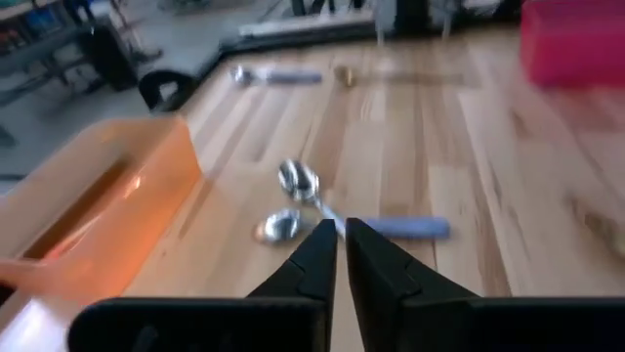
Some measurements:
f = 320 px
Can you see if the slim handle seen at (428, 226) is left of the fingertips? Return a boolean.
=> False
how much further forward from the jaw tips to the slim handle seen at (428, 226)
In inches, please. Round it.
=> 5 inches.
